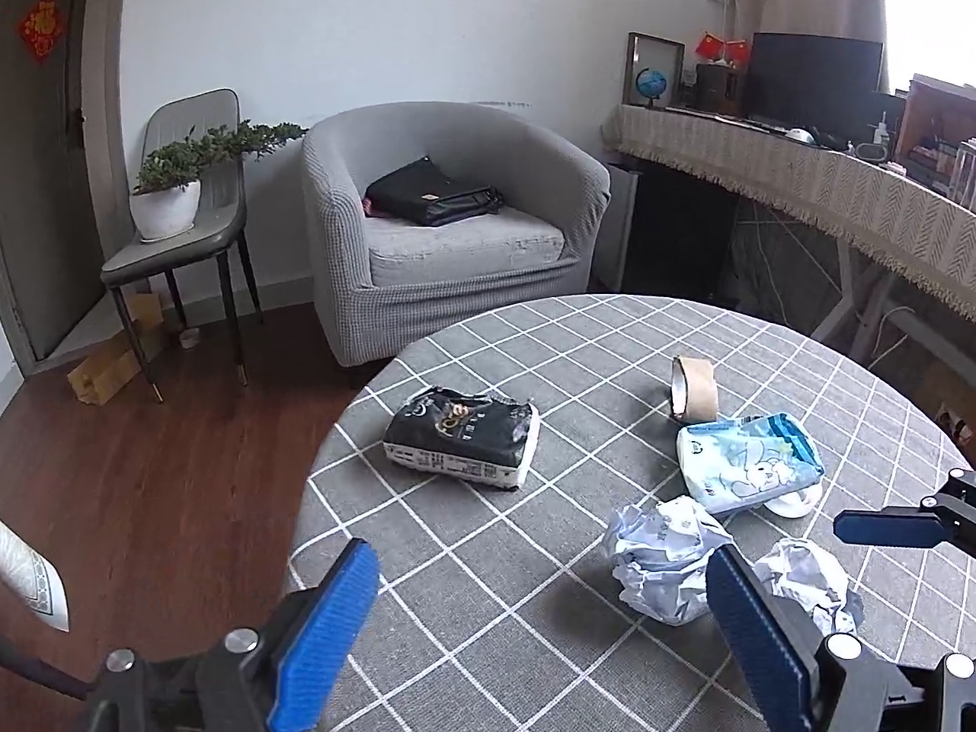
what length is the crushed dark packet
7.5 cm
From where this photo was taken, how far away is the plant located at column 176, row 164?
73.5 cm
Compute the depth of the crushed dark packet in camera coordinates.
23.0 cm
